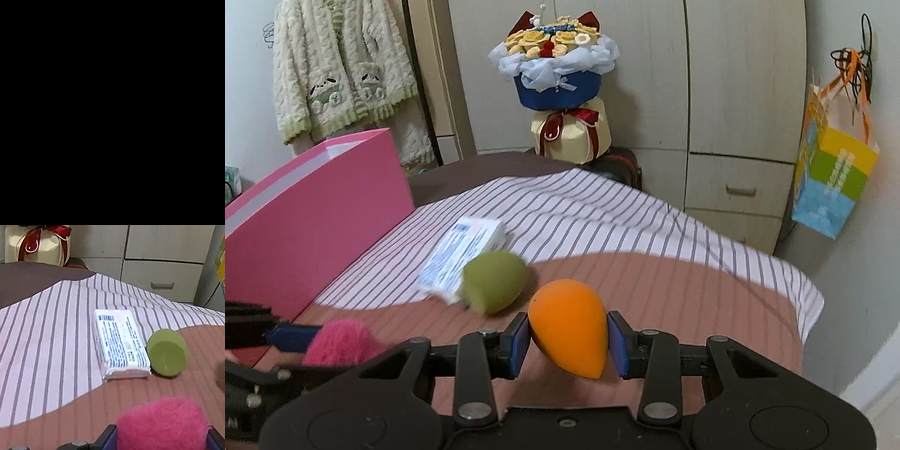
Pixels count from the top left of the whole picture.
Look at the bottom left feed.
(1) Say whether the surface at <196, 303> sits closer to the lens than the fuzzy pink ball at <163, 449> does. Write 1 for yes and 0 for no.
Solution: 0
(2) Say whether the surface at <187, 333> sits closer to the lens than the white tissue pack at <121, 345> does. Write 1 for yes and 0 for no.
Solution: 0
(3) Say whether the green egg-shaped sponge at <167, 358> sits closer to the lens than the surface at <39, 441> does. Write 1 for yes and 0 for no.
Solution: 0
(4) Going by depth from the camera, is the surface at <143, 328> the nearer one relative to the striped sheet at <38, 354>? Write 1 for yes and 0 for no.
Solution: 0
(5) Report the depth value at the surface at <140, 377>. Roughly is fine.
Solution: Depth: 10 in.
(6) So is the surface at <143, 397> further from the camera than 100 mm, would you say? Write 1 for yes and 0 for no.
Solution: 1
